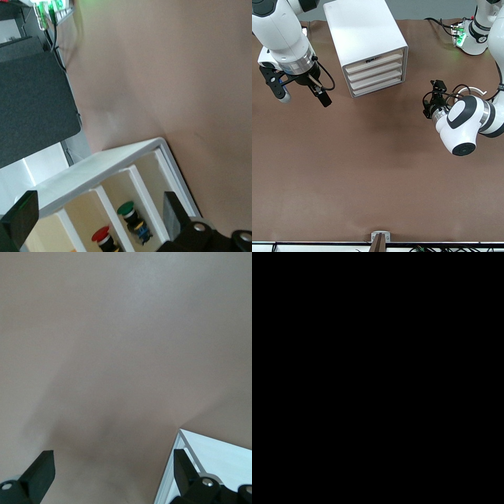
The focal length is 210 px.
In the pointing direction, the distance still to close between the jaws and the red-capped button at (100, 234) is 21.2 cm.
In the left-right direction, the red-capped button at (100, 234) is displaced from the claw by 1.5 cm to the left.
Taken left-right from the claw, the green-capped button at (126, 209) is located 3.4 cm to the right.
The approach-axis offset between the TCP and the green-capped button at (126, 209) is 24.1 cm.
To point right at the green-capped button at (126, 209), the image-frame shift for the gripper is down.
